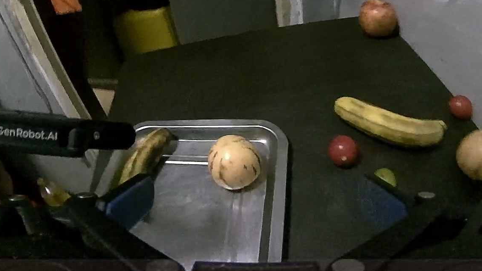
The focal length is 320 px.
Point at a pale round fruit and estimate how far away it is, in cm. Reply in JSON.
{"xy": [234, 162], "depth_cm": 28.8}
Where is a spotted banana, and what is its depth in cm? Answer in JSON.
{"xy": [144, 156], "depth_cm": 32.6}
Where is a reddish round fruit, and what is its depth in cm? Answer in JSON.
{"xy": [377, 17], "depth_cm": 45.7}
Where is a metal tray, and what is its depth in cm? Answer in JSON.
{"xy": [283, 169], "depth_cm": 31.0}
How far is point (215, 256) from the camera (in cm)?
26.2
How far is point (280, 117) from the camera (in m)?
0.385
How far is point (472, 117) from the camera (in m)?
0.335
